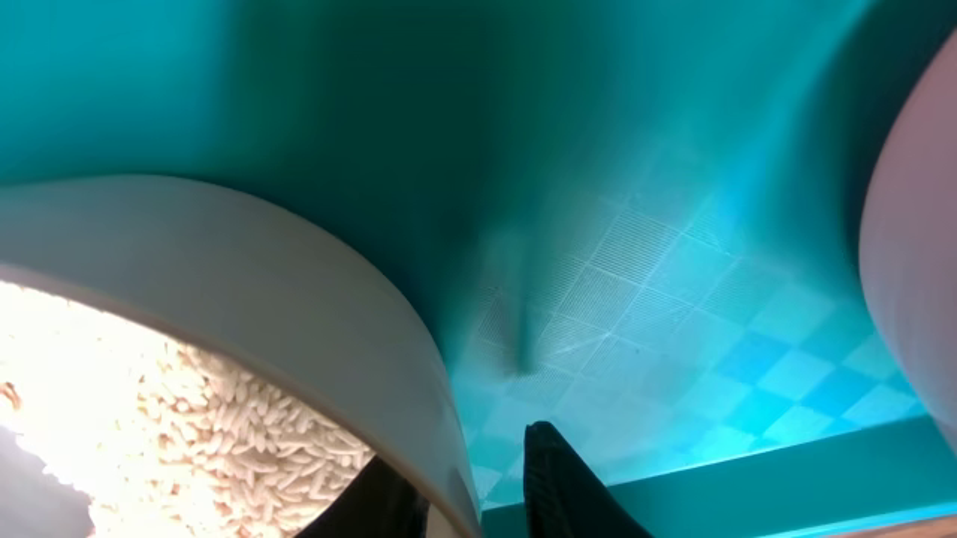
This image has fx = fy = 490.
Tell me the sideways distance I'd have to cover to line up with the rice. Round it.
Lining my fingers up with the rice takes a sideways move of 2 in left.

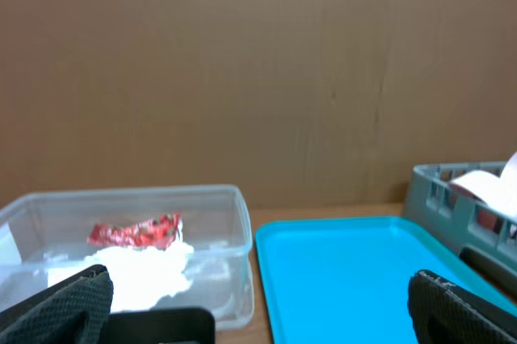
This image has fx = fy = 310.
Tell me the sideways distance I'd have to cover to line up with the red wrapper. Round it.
Lining my fingers up with the red wrapper takes a sideways move of 6 in left.

